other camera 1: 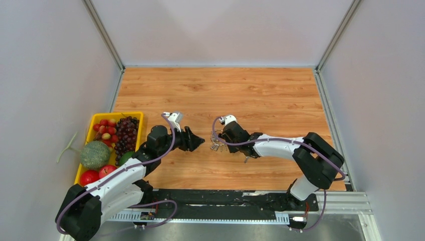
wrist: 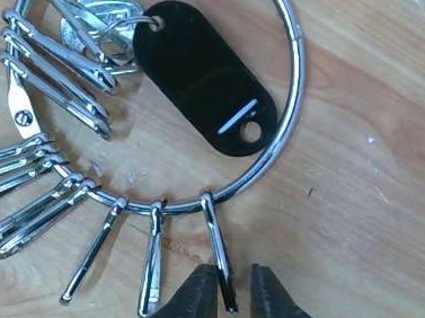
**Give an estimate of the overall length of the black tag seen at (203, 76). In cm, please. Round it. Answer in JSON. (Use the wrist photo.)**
{"value_cm": 4}

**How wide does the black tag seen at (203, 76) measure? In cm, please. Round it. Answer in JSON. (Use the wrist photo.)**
{"value_cm": 2}

